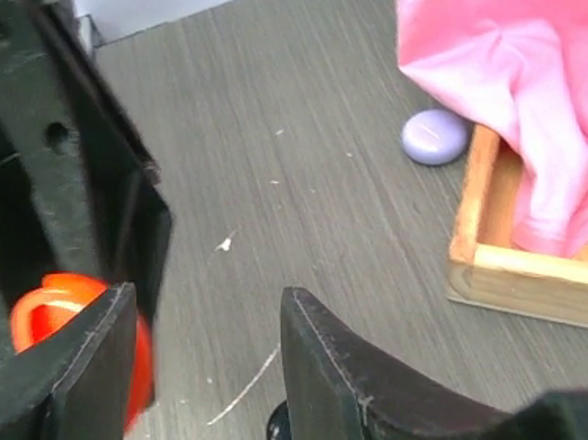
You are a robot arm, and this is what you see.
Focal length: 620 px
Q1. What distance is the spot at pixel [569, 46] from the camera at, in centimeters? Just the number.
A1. 46.4

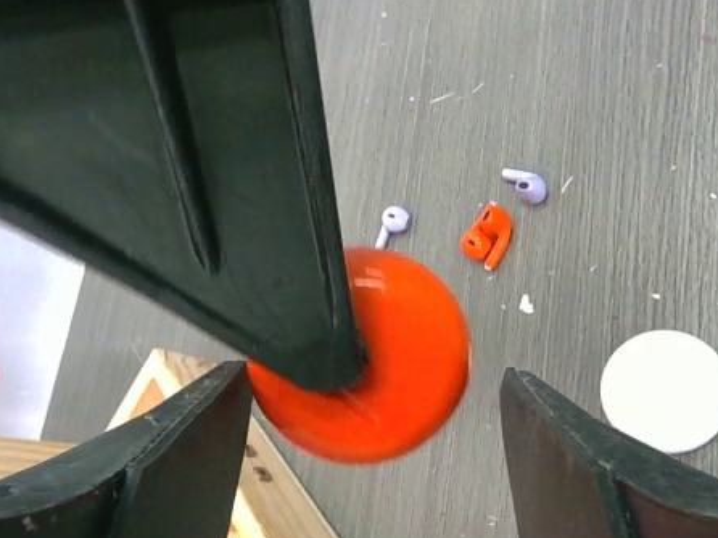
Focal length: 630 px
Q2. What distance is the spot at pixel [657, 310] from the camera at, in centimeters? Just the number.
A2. 26.9

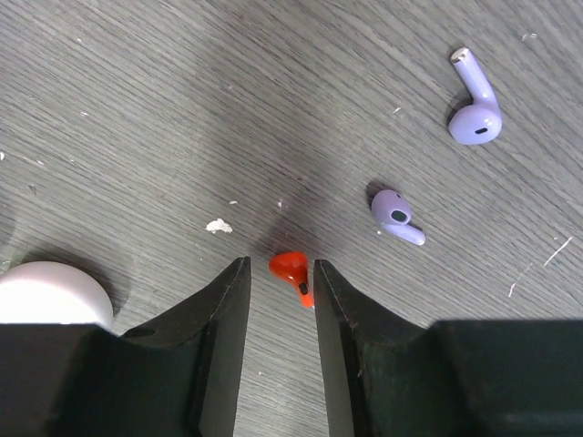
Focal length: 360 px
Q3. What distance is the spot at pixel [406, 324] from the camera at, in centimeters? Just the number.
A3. 7.8

